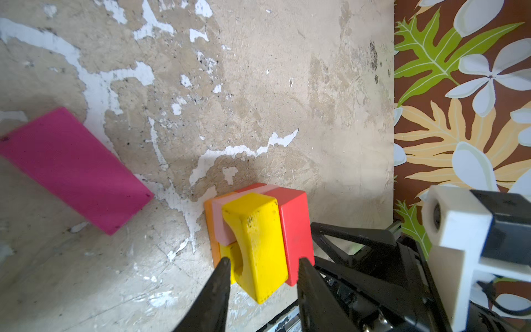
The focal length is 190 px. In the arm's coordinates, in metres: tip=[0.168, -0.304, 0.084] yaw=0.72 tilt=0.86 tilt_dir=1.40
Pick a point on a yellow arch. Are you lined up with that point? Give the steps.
Yellow arch: pixel (255, 241)
Where the gripper would land if lowered straight down: (199, 234)
Error right in the image ≈ 0.010 m
Error up in the image ≈ 0.007 m (measured parallel to the ground, though from here the point appears below the landing spot)
Image right, in the arm's axes = (cos(yaw), sin(yaw)) = (cos(0.72), sin(0.72)) = (0.752, 0.659)
Image up, in the arm's axes = (-sin(yaw), cos(yaw)) = (-0.659, 0.752)
Move = error right * image right + error up * image up = 0.010 * (0.752, 0.659) + 0.007 * (-0.659, 0.752) = (0.003, 0.012) m
Goal = tip + move = (0.168, -0.304) + (0.003, 0.012) = (0.171, -0.292) m
Distance to move = sqrt(0.003^2 + 0.012^2) = 0.012 m
Lined up (within 0.02 m)? 0.012 < 0.02, so yes
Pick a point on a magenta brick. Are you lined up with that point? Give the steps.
Magenta brick: pixel (71, 169)
Where the gripper would land if lowered straight down: (199, 234)
Error right in the image ≈ -0.072 m
Error up in the image ≈ 0.048 m
Image right, in the arm's axes = (cos(yaw), sin(yaw)) = (cos(0.72), sin(0.72)) = (0.752, 0.659)
Image up, in the arm's axes = (-sin(yaw), cos(yaw)) = (-0.659, 0.752)
Move = error right * image right + error up * image up = -0.072 * (0.752, 0.659) + 0.048 * (-0.659, 0.752) = (-0.086, -0.011) m
Goal = tip + move = (0.168, -0.304) + (-0.086, -0.011) = (0.082, -0.315) m
Distance to move = sqrt((-0.086)^2 + (-0.011)^2) = 0.087 m
Lined up (within 0.02 m)? 0.087 >= 0.02, so no
